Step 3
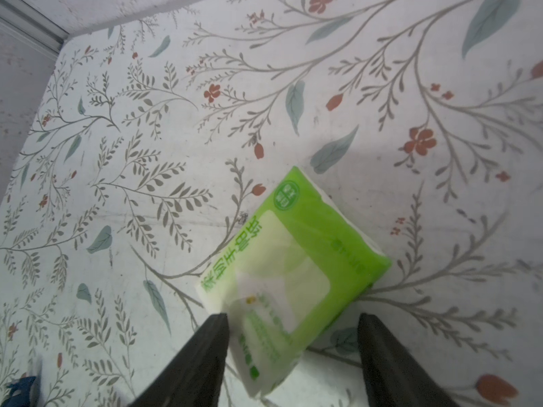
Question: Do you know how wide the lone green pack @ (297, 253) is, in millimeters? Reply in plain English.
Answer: The lone green pack @ (297, 253) has a width of 63 millimetres.

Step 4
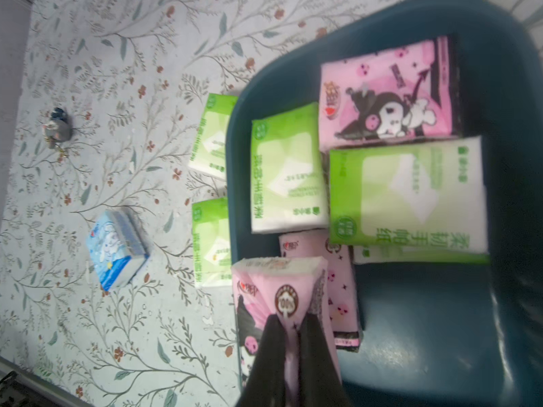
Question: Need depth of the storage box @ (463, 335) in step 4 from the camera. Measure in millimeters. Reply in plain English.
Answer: Relative to the camera, the storage box @ (463, 335) in step 4 sits at a depth of 144 millimetres.

